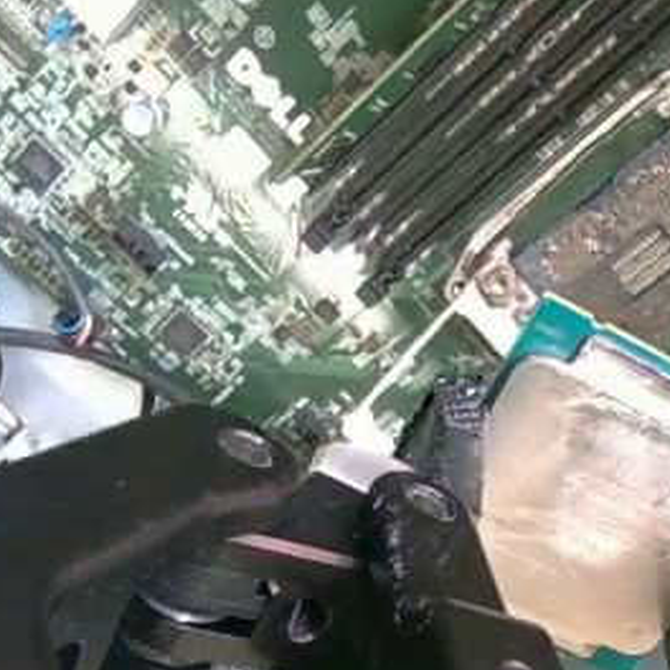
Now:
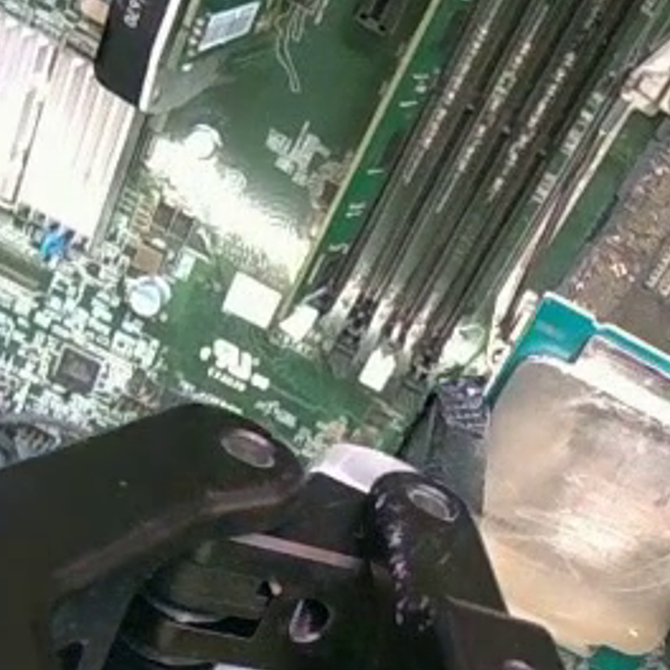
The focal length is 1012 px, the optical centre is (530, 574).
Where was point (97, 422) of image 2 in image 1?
[41, 224]
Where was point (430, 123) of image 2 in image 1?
[468, 52]
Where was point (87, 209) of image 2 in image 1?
[107, 9]
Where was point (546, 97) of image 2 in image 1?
[579, 67]
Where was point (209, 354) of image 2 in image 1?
[180, 194]
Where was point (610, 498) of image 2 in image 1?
moved
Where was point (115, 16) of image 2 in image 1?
out of view
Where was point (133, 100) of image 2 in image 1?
out of view
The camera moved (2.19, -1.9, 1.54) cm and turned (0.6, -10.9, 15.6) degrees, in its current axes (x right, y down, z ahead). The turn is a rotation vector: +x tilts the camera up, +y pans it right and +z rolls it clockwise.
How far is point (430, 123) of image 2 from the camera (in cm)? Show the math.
Match in image 1: (468, 52)
Lens distortion: small
Corrected for the turn = (468, 52) rotated by (-0.6, 10.9, -15.6) degrees = (523, 78)
Disparity in x = 523 - 430 = 93 px
Pixels from centre = 523 - 530 = -7 px
Depth = (focal length · move right - pixels from centre · move ahead) / disparity = (1012 · 2.19 - (-7) · 1.54) / 93 = (2216.28 - (-10.78)) / 93 = 2227.06 / 93 = 23.9 cm
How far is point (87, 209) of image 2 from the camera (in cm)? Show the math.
Match in image 1: (107, 9)
Lens distortion: too large to triangulate
Depth by eye ≈ 25.5 cm
